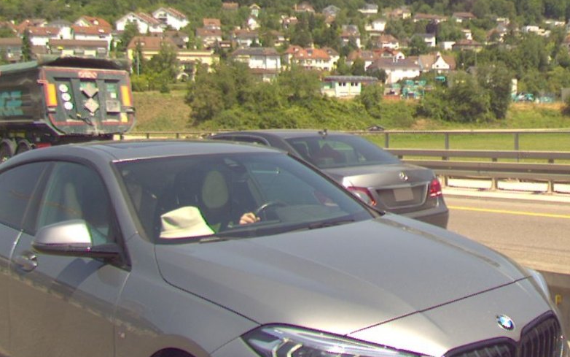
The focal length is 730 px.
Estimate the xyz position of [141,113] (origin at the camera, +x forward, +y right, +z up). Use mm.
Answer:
(20922, -3879, 1796)

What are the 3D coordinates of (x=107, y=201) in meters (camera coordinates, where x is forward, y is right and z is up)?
(5.83, -1.31, -0.16)

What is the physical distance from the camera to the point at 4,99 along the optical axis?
852 inches

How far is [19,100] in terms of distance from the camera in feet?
68.6

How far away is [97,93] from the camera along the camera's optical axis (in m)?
20.3

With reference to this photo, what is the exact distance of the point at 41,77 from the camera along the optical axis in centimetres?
1976

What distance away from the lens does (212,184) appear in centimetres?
519

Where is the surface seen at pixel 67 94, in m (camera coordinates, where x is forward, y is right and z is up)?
(19.85, -5.53, 2.17)

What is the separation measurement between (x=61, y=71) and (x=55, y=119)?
1.51 meters

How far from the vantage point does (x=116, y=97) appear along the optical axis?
20622 mm

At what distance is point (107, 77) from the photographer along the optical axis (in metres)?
20.5

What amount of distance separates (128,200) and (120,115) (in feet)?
49.4

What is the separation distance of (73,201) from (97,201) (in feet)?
0.62

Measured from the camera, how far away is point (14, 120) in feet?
69.3

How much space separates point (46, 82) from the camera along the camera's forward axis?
19559 millimetres

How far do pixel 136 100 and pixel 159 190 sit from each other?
16360 mm
